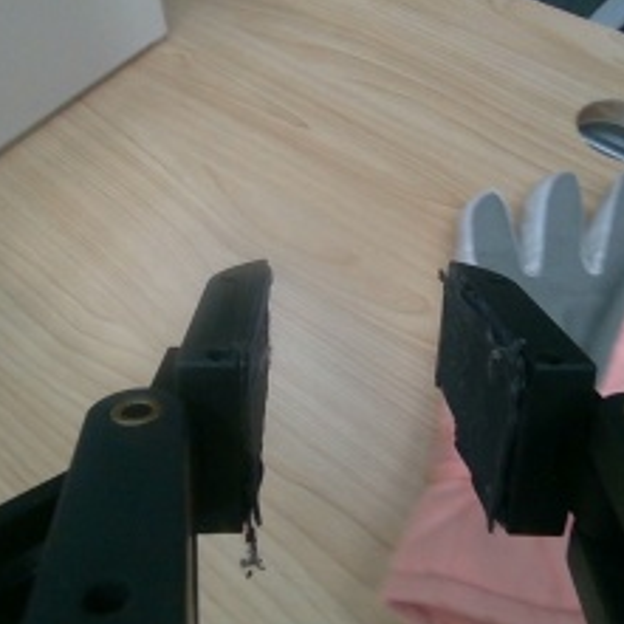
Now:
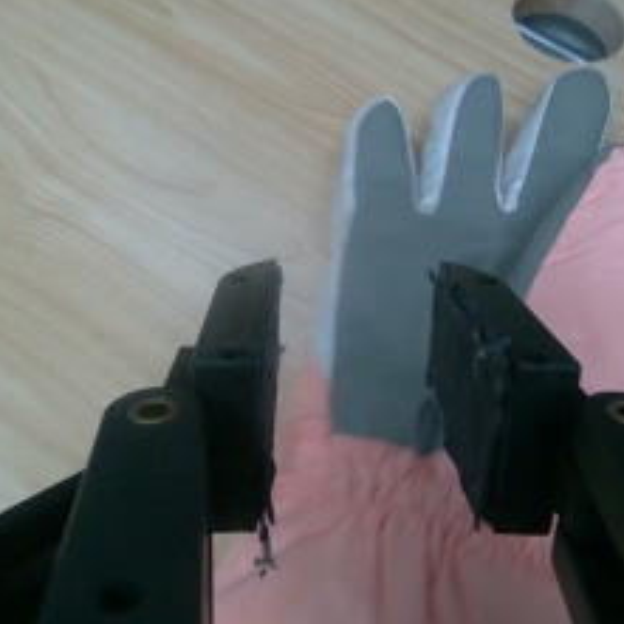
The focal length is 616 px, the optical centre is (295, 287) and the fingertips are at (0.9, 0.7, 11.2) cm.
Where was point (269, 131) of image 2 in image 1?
[394, 216]
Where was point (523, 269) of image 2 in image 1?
[613, 315]
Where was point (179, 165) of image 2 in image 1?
[326, 241]
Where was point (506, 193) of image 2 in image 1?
[591, 261]
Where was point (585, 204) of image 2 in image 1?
out of view
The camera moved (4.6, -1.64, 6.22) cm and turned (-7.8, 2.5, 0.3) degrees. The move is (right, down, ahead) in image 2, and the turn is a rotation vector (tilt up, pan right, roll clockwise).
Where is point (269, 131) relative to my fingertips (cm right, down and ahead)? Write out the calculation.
Same point in image 1: (394, 216)
Lens distortion: small
Corrected for the turn = (394, 216) rotated by (7.8, -2.5, -0.3) degrees = (368, 129)
Parallax in x = 368 - 269 = 99 px
Pixels from centre = 368 - 295 = 73 px
Depth = (focal length * move right - pixels from centre * move ahead) / parallax = (616 * 4.6 - 73 * 6.22) / 99 = (2833.6 - 454.06) / 99 = 2379.54 / 99 = 24.0 cm
Right of the camera = (x - centre x) * depth / focal length = (269 - 295) * 24.0 / 616 = -1.0 cm
Down from the camera = (y - centre y) * depth / focal length = (131 - 287) * 24.0 / 616 = -6.1 cm
Offset = (right, down, depth) - fingertips = (-1.0, -6.1, 24.0) - (0.9, 0.7, 11.2) = (-1.9, -6.8, 12.8) cm
Between the fingers? no
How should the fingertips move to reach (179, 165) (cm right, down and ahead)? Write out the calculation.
Same point in image 1: (326, 241)
Lens distortion: small
Corrected for the turn = (326, 241) rotated by (7.8, -2.5, -0.3) degrees = (299, 155)
Parallax in x = 299 - 179 = 120 px
Pixels from centre = 299 - 295 = 4 px
Depth = (focal length * move right - pixels from centre * move ahead) / parallax = (616 * 4.6 - 4 * 6.22) / 120 = (2833.6 - 24.88) / 120 = 2808.72 / 120 = 23.4 cm
Right of the camera = (x - centre x) * depth / focal length = (179 - 295) * 23.4 / 616 = -4.4 cm
Down from the camera = (y - centre y) * depth / focal length = (165 - 287) * 23.4 / 616 = -4.6 cm
Offset = (right, down, depth) - fingertips = (-4.4, -4.6, 23.4) - (0.9, 0.7, 11.2) = (-5.3, -5.3, 12.2) cm
Between the fingers? no
